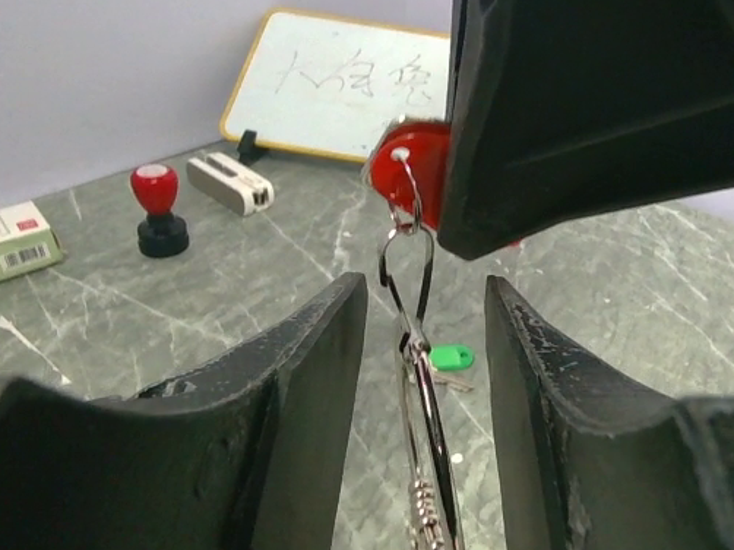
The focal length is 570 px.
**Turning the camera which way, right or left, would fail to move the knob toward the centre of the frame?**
right

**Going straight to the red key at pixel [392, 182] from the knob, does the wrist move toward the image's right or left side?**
right

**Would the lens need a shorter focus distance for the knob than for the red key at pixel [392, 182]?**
no

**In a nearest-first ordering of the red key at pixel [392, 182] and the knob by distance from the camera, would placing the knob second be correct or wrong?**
correct

